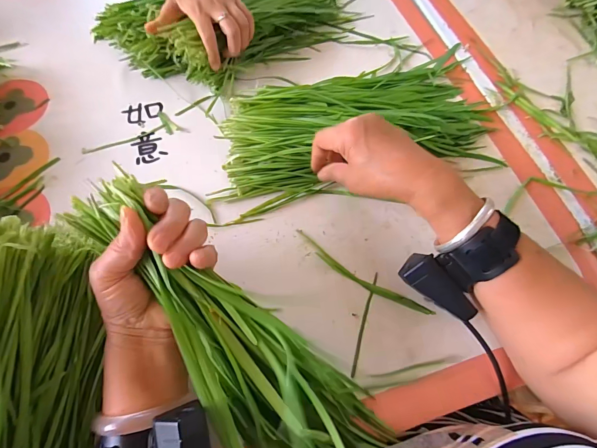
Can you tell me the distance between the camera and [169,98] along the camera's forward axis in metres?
0.449

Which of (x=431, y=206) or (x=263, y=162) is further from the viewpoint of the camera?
(x=263, y=162)

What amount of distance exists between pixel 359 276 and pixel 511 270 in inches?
5.39

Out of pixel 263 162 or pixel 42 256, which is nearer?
pixel 42 256

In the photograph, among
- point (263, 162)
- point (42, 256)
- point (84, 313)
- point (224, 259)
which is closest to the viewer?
point (42, 256)

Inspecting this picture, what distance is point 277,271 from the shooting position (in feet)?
1.142

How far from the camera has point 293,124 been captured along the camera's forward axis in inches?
15.15

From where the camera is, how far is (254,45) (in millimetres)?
488

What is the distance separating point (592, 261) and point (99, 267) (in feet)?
1.590

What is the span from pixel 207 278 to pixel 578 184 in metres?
0.449

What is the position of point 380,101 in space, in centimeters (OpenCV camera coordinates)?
(10.3, -15.4, 41.1)

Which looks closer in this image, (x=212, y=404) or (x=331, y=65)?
(x=212, y=404)

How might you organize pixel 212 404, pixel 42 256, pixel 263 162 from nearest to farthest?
pixel 212 404 < pixel 42 256 < pixel 263 162

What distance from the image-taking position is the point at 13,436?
0.218 m

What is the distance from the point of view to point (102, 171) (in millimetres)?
395

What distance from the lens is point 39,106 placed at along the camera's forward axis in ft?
1.443

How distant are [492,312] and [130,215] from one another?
1.006 feet

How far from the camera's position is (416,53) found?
49.9 cm

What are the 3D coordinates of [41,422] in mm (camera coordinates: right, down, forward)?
(-184, 142, 235)

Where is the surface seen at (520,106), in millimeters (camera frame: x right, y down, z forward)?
(303, -160, 447)

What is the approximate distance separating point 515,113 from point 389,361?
374 millimetres

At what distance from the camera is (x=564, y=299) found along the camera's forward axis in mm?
249

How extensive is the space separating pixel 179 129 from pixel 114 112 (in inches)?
3.65
